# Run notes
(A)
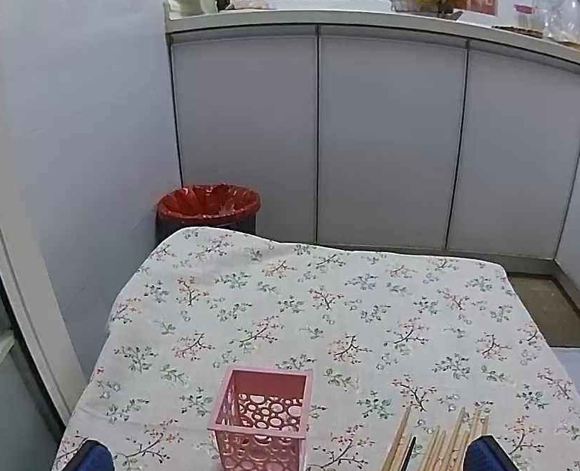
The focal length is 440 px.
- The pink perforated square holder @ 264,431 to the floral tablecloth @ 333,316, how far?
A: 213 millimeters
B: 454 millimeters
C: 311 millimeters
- C
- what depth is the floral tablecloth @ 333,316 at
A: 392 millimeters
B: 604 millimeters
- B
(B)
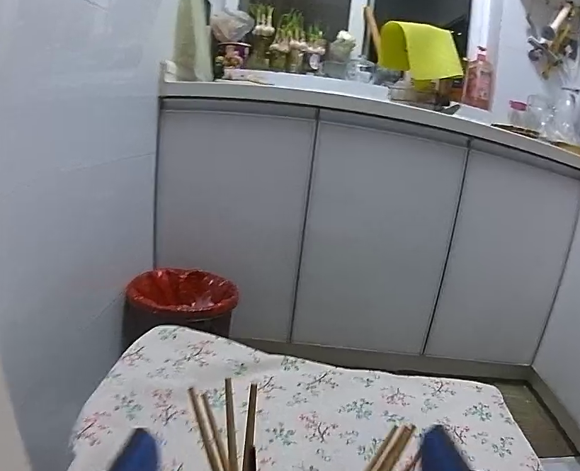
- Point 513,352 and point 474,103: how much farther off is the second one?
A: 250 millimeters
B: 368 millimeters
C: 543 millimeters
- B
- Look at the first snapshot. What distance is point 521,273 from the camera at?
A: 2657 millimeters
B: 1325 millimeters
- B
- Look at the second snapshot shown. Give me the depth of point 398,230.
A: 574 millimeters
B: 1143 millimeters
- B
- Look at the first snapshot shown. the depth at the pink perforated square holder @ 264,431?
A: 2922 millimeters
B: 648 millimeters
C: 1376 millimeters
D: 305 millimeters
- D
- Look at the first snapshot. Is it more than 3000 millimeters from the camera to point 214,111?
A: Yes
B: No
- B
